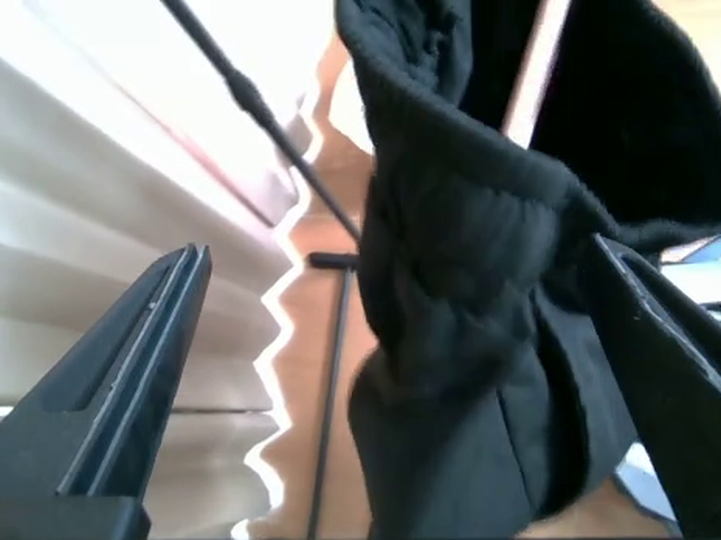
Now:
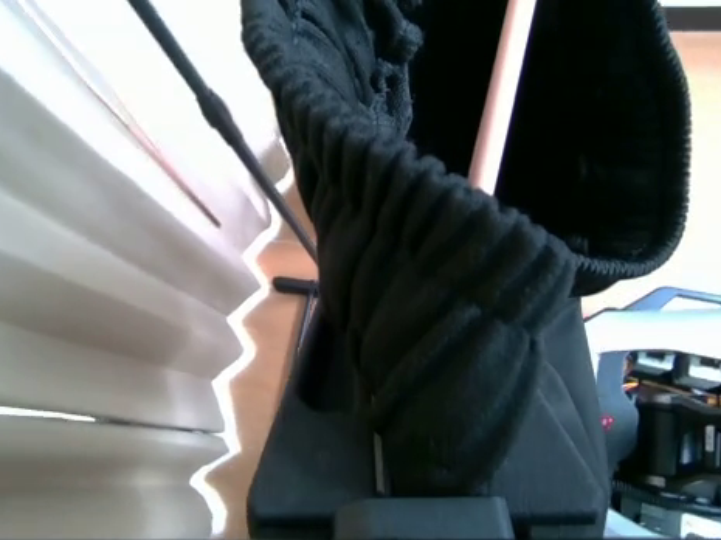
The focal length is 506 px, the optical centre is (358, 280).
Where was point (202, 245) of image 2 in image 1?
[233, 228]
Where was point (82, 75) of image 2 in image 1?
[101, 67]
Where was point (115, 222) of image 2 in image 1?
[148, 215]
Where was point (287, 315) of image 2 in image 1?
[325, 291]
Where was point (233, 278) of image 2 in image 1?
[265, 258]
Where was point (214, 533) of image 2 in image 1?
[273, 507]
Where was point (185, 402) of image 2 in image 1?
[229, 385]
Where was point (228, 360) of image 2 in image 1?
[267, 340]
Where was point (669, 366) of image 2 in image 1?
out of view
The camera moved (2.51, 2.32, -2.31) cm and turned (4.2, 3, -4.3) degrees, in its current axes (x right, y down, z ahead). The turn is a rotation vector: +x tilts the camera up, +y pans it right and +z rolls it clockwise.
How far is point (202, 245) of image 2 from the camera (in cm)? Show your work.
Match in image 1: (233, 228)
Lens distortion: small
With the camera's turn undone = (233, 228) rotated by (-4.2, -3, 4.3) degrees = (208, 254)
Shift in y = 254 - 245 = 9 px, too small to triangulate
Depth ≈ 112.9 cm
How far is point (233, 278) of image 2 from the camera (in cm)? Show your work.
Match in image 1: (265, 258)
Lens distortion: small
With the camera's turn undone = (265, 258) rotated by (-4.2, -3, 4.3) degrees = (238, 287)
Shift in y = 287 - 278 = 9 px, too small to triangulate
Depth ≈ 132.0 cm
